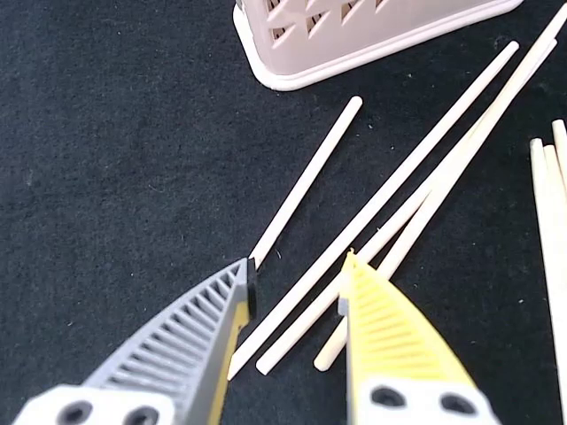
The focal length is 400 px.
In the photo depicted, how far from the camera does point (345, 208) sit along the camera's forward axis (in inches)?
6.70

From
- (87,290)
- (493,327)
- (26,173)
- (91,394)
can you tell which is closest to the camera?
(91,394)

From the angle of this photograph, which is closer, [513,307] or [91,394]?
[91,394]

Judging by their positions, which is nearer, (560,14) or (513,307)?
(513,307)

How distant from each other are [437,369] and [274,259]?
8.7 centimetres

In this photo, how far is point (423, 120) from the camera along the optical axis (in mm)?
180

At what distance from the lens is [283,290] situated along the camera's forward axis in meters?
0.161

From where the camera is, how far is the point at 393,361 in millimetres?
92

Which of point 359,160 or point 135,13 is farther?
point 135,13

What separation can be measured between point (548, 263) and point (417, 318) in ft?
0.256

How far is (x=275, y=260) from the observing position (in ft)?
0.545

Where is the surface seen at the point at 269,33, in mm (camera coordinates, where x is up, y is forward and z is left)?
(74, 173, 2)

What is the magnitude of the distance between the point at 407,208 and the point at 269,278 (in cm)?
6.3

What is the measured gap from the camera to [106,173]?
0.639 ft

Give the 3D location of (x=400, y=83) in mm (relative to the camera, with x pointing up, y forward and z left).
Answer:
(58, 189, -59)

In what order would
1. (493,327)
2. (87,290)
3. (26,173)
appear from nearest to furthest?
(493,327) < (87,290) < (26,173)

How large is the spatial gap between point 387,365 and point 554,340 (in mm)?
89

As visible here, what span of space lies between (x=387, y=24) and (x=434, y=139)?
0.057 m

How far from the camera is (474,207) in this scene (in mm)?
162

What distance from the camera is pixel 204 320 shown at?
10.0cm

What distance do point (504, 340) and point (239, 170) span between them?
0.124 meters

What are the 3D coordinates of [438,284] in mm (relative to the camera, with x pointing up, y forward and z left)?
(-29, 154, -62)

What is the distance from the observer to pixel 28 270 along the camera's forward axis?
0.181m
